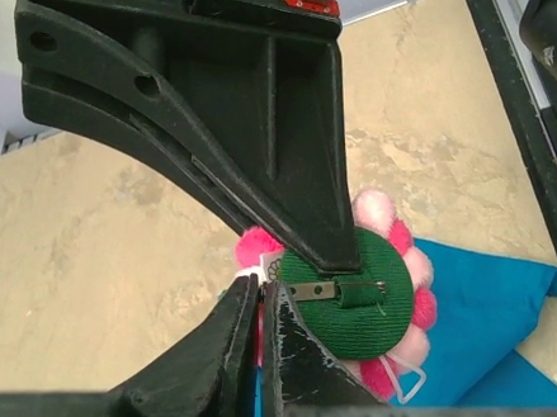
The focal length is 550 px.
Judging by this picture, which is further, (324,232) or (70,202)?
(70,202)

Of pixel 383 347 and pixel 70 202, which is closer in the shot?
pixel 383 347

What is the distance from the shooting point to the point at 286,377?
0.082m

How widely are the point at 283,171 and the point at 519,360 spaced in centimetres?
31.2

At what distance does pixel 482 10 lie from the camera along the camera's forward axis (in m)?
0.586

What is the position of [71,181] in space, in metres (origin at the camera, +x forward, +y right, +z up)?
(0.738, -0.277, 0.036)

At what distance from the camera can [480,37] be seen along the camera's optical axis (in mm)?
570

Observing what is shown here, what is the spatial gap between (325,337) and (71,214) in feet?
2.020

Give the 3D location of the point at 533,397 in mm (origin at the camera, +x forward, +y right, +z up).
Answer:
(382, 180, -134)

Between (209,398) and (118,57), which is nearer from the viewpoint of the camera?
(209,398)

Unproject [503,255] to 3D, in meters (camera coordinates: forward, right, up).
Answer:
(0.446, 0.185, -0.039)

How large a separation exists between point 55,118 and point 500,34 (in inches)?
19.80

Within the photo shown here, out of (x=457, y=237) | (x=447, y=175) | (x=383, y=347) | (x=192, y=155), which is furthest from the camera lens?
(x=447, y=175)

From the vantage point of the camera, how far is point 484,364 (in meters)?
0.379

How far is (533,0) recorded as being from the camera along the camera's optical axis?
383mm

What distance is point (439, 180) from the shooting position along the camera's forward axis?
1.658 feet

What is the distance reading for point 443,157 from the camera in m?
0.516

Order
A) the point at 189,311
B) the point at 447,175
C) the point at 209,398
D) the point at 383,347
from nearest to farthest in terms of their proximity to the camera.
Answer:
1. the point at 209,398
2. the point at 383,347
3. the point at 447,175
4. the point at 189,311

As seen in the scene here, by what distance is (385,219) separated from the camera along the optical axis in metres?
0.176

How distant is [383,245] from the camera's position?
0.172 m

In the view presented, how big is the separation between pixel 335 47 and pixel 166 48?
0.057m

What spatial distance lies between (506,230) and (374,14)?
1.093 ft

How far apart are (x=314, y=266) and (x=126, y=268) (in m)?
0.492
